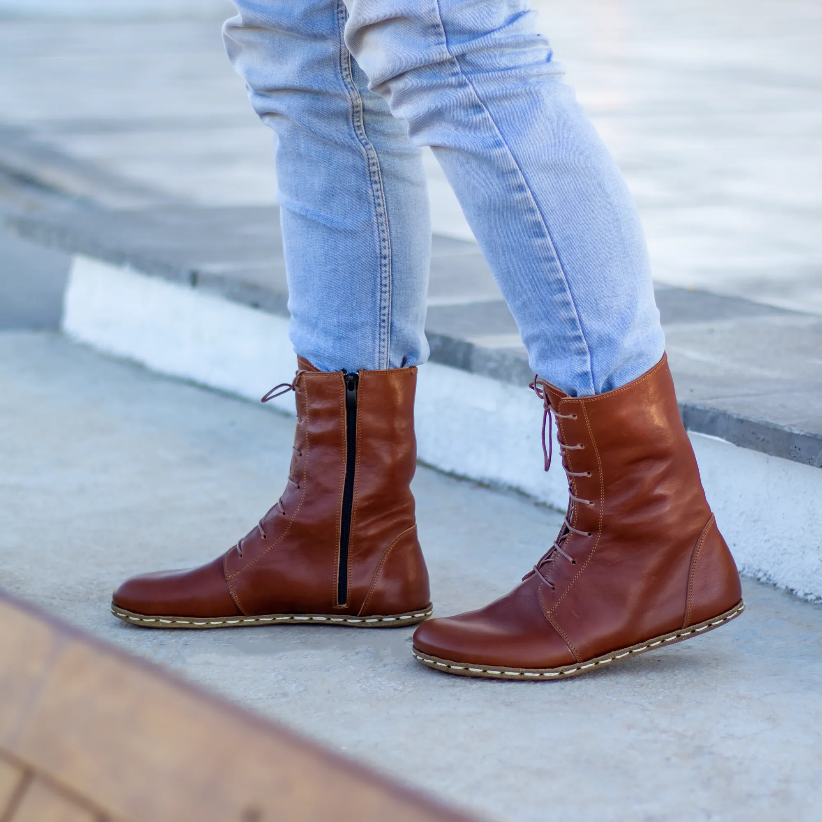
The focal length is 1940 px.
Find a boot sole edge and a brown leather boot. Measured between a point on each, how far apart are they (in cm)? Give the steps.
Boot sole edge: at (576, 666), depth ~ 158.7 cm
Brown leather boot: at (606, 549), depth ~ 159.2 cm
Gap across the image ~ 9.8 cm
Depth gap = 159.2 - 158.7 = 0.5 cm
Distance = sqrt(gap across the image**2 + depth gap**2) = sqrt(9.8**2 + 0.5**2) = 9.8 cm
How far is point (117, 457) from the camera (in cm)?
227.7
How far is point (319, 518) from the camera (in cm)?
172.1
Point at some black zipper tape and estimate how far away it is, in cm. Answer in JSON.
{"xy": [348, 482], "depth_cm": 171.1}
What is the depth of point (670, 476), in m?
1.57
